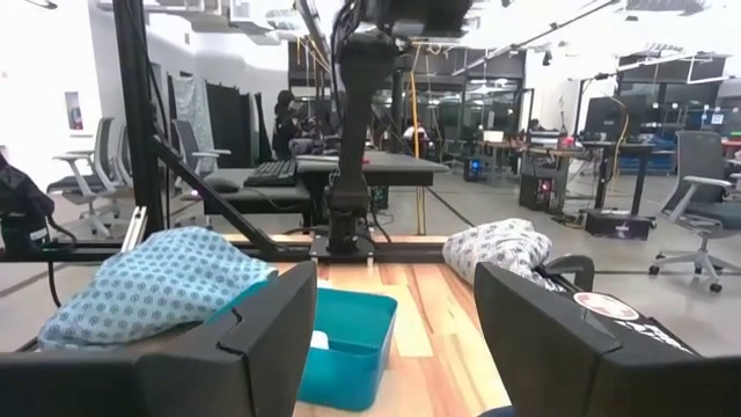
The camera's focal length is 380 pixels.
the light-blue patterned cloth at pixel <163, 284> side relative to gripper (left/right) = Left.
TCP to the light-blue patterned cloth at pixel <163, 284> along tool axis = 29 centimeters.
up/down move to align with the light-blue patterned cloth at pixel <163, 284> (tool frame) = Down by 18 centimeters.
